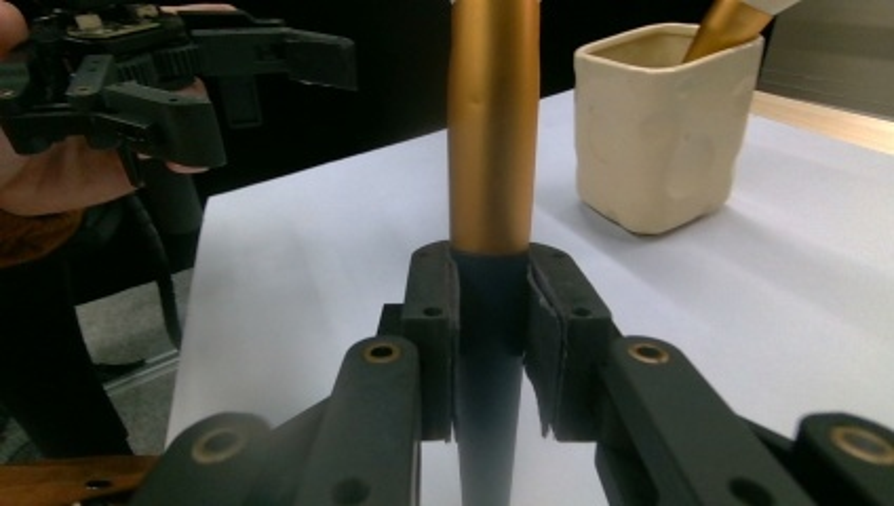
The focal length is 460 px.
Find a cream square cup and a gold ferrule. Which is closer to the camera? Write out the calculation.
Cream square cup: pixel (663, 106), depth ≈ 24.0 cm
Gold ferrule: pixel (494, 53), depth ≈ 6.6 cm
Compare the depths: 6.6 < 24.0
Closer to the camera: gold ferrule
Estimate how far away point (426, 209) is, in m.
0.375
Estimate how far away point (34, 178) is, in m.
0.225
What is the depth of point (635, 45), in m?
0.301
